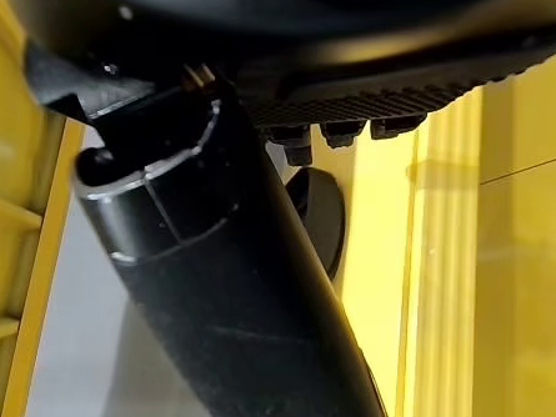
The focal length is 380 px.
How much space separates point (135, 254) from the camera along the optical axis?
6.2 cm

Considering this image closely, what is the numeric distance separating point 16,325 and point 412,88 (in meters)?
0.54

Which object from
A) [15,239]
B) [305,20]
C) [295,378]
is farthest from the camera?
[15,239]

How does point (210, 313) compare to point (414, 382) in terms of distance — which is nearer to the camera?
point (210, 313)

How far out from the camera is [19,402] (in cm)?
45.9

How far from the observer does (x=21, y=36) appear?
38.0cm

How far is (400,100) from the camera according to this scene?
0.07 m

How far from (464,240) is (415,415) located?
0.419 feet

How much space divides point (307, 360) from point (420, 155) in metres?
0.25

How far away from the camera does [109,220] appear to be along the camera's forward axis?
6.0 cm

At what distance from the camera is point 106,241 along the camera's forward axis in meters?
0.06

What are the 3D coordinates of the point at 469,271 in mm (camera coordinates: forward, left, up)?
(268, -140, -46)

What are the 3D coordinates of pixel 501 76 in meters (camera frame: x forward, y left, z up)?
(0.066, -0.040, 0.023)

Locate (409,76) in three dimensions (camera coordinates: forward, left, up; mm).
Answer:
(62, -22, 22)

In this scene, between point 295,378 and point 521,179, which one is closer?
point 295,378

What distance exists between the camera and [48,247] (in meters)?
0.48

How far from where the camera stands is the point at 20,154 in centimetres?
43.1

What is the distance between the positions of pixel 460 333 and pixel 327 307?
23.2cm

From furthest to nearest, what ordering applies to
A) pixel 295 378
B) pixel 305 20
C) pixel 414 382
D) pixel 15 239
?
pixel 15 239 → pixel 414 382 → pixel 295 378 → pixel 305 20

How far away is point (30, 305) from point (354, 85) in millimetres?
528

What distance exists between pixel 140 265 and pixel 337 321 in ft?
0.13

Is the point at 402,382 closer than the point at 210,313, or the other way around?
the point at 210,313

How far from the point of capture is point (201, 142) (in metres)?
0.06
